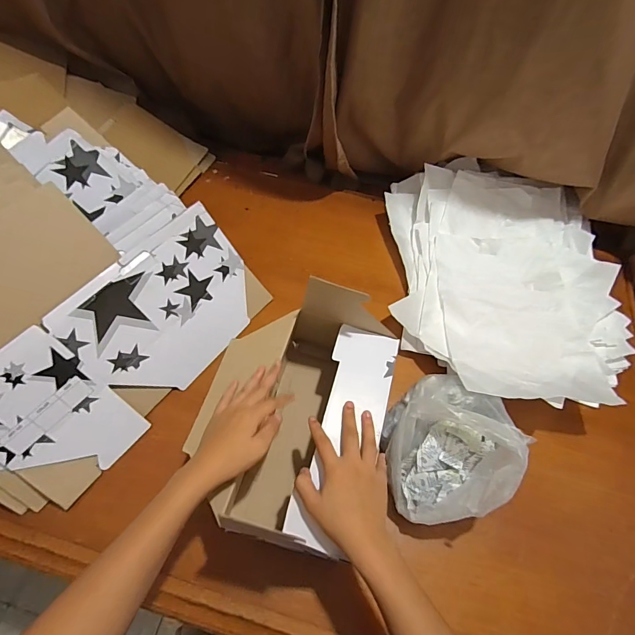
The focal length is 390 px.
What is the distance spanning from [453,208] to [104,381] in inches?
25.84

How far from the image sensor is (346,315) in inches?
19.90

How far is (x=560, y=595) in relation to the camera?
19.17 inches

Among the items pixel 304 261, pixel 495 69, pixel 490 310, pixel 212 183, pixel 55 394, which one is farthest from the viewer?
pixel 212 183

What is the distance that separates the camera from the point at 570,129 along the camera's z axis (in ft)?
1.954

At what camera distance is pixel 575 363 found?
0.582 metres

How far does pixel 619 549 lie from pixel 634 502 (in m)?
0.071

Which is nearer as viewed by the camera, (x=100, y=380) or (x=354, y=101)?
(x=100, y=380)

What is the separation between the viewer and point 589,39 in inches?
18.98

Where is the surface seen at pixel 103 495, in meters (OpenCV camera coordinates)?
(-0.290, 0.241, 0.525)

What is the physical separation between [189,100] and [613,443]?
40.20 inches

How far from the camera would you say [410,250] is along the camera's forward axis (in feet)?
2.393

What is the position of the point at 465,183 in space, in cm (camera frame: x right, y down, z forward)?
(28.5, -25.9, 74.8)

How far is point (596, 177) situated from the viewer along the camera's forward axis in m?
0.669

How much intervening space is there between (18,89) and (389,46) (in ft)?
2.230

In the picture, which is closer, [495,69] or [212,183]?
[495,69]

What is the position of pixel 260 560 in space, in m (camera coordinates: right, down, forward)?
(-0.071, 0.303, 0.484)

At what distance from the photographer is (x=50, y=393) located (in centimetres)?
49.8

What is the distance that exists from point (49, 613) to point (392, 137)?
81.1 cm

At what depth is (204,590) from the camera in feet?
1.522

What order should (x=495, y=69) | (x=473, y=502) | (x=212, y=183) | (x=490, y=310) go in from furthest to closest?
(x=212, y=183) > (x=490, y=310) > (x=495, y=69) > (x=473, y=502)

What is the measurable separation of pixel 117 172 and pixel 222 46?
0.344 metres

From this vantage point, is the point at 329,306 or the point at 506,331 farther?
the point at 506,331
